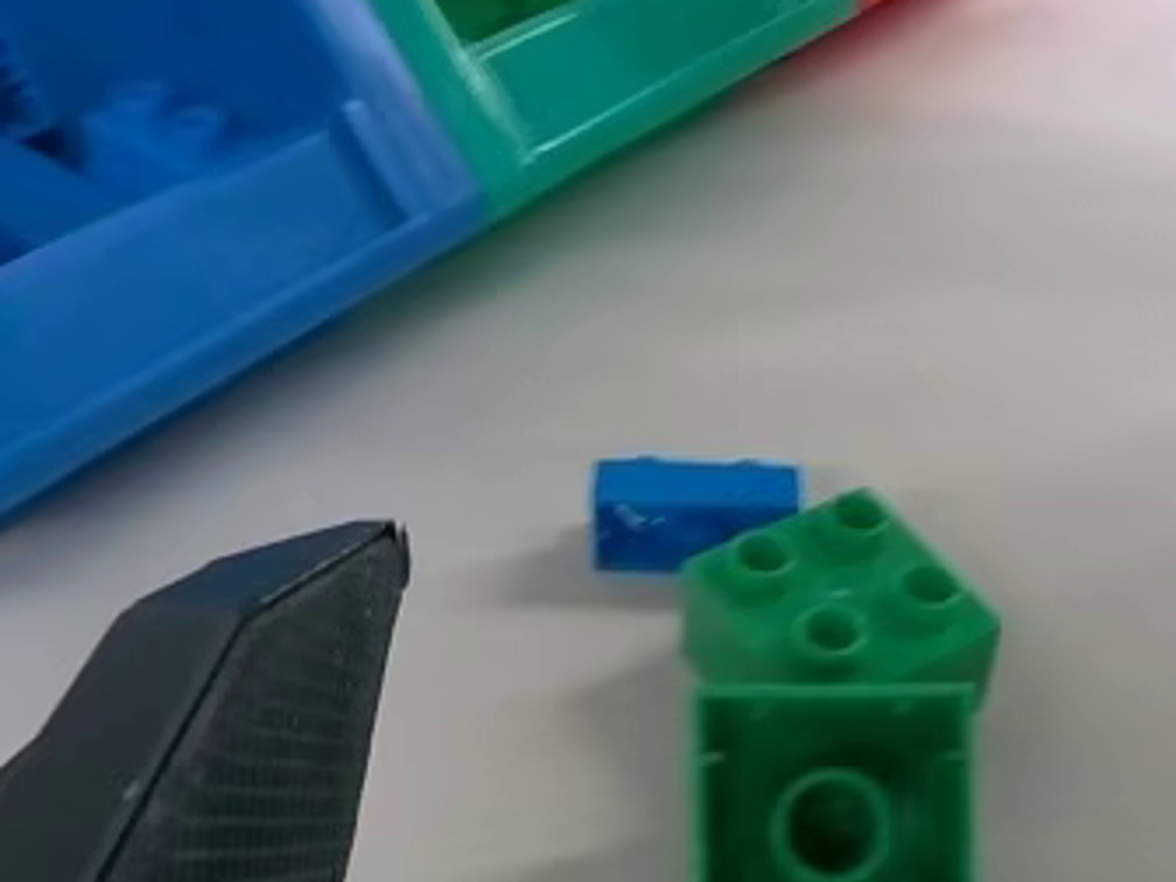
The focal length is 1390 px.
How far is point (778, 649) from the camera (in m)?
0.18
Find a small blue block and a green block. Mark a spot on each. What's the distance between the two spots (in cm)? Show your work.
Small blue block: pixel (663, 512), depth ≈ 20.8 cm
Green block: pixel (834, 785), depth ≈ 15.5 cm
Gap across the image ≈ 3.8 cm
Depth gap = 20.8 - 15.5 = 5.3 cm
Distance = √(gap across the image² + depth gap²) = √(3.8² + 5.3²) = 6.5 cm
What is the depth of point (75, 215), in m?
0.24
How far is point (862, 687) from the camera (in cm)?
15.5
